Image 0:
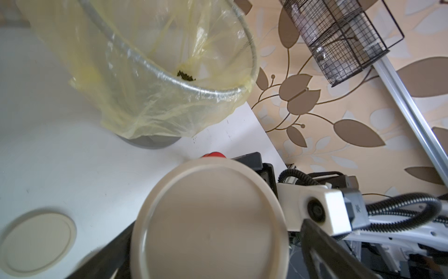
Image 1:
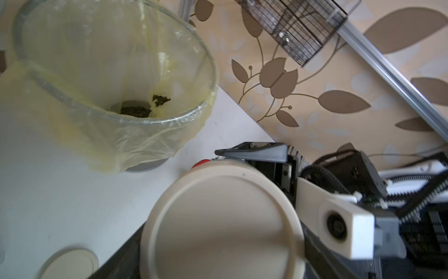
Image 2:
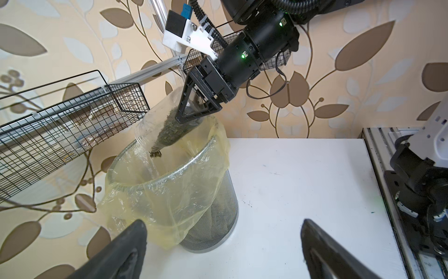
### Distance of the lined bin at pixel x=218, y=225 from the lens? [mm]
I'd say 396 millimeters.

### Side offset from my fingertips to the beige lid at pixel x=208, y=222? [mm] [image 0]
That's 8 millimeters left.

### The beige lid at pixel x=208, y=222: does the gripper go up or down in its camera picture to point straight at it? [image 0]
The gripper should go up.

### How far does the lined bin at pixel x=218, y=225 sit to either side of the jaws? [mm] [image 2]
Around 13 millimeters left.

